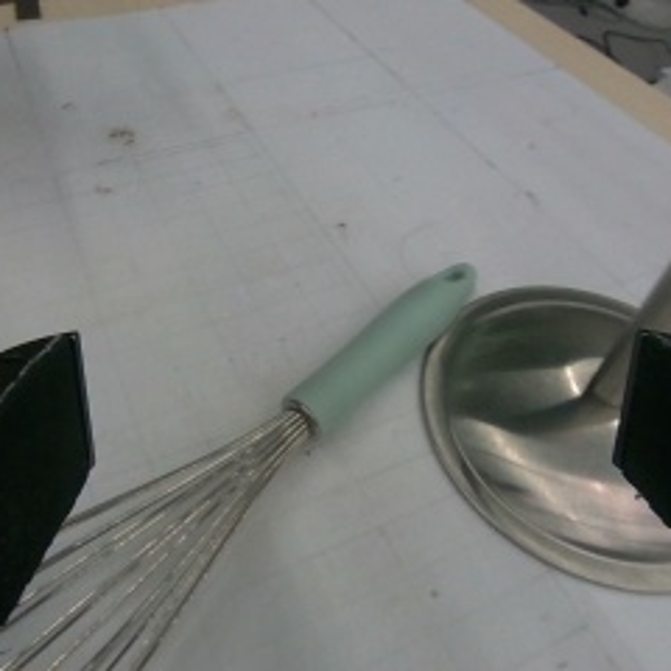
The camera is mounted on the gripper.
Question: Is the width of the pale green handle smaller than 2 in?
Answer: Yes.

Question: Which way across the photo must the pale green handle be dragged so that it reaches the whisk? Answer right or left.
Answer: left

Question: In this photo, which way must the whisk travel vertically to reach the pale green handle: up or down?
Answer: up

